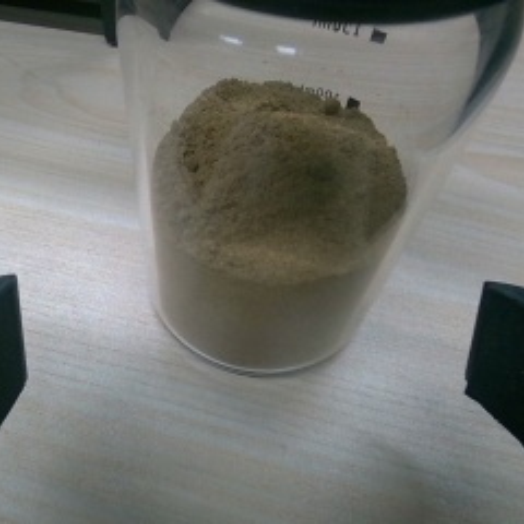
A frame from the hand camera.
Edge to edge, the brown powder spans 0.058 m.
